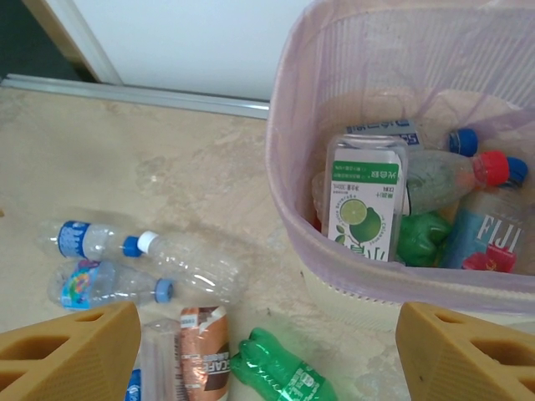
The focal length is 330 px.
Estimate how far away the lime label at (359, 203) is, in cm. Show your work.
Physical size ≈ 5.3 cm
Edges: (329, 202), (394, 206)
Size in pixels = √((394 − 329)² + (206 − 202)²) = 65 px
Depth = focal length × physical size ÷ size in pixels = 330 × 5.3 ÷ 65 = 26.9 cm
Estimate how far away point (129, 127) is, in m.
0.639
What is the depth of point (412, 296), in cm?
16.2
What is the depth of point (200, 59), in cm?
66.5
